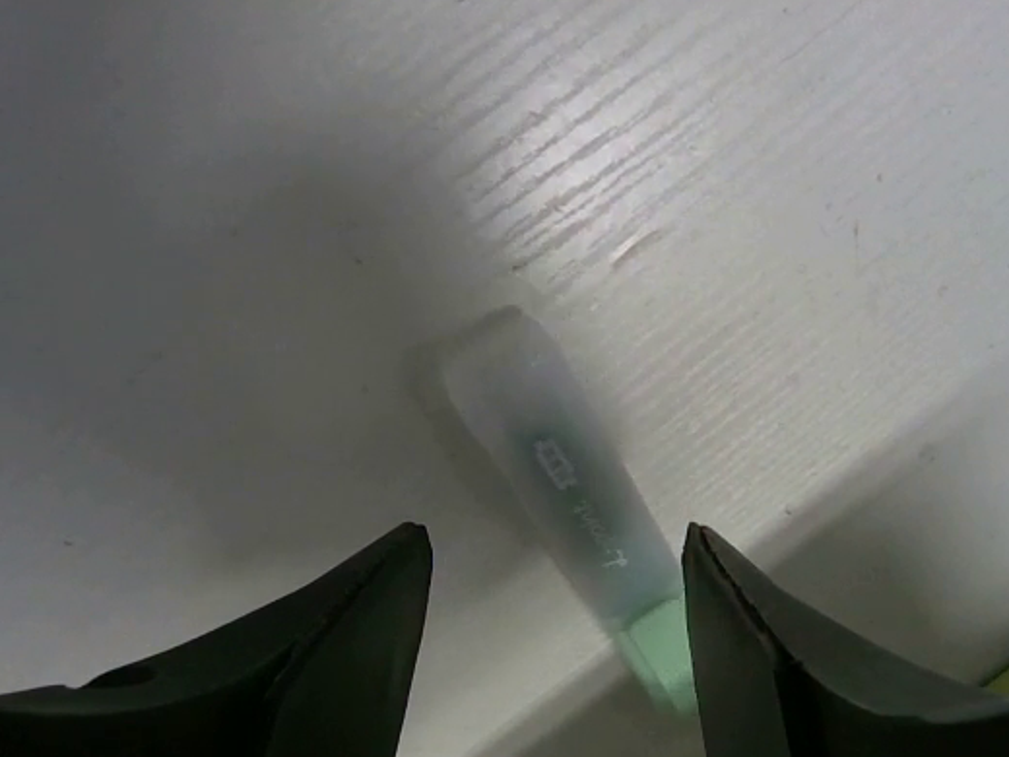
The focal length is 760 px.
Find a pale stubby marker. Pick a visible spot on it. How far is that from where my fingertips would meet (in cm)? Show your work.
Where the fingertips would meet: pixel (554, 541), depth ≈ 14.9 cm
Pale stubby marker: pixel (563, 480), depth ≈ 15.9 cm
Forward = object depth - fingertip depth = 15.9 - 14.9 = 1.0 cm
Right of the fingertips ≈ 0.2 cm
Down from the fingertips ≈ -1.2 cm
Distance = sqrt(forward^2 + right^2 + down^2) = sqrt(1.0^2 + 0.2^2 + (-1.2)^2) = 1.6 cm
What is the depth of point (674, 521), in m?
0.19
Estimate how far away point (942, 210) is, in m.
0.17
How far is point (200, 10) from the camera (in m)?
0.12
